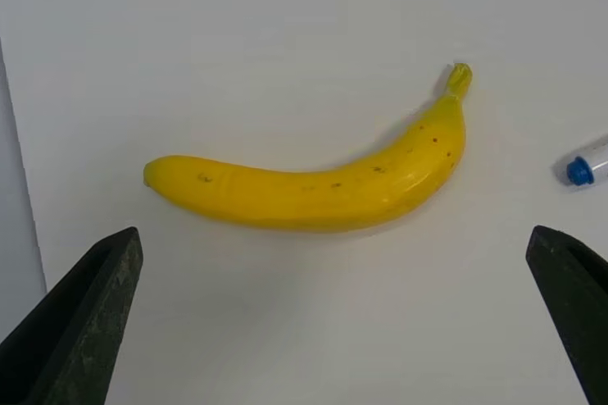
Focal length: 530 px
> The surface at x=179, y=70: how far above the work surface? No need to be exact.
About 0 inches.
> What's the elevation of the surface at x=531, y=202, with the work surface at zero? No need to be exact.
About 0 inches.
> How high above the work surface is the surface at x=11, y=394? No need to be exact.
About 9 inches.
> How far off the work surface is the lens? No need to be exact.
About 12 inches.
